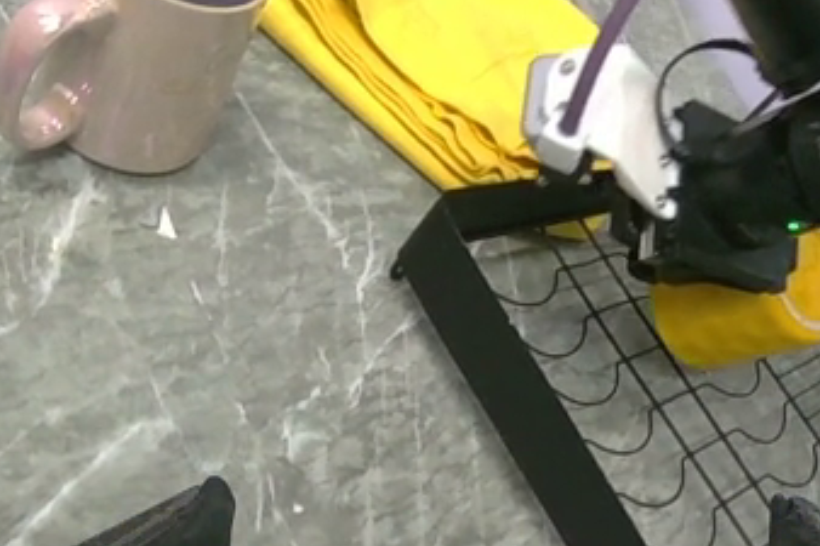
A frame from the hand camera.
Question: If you were aiming the camera, would you swing it left or right to put the handle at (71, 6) dead centre?
Answer: left

Question: To come at the handle from its side facing the gripper, should you approach it from its right or left, in the camera's view?
Answer: right

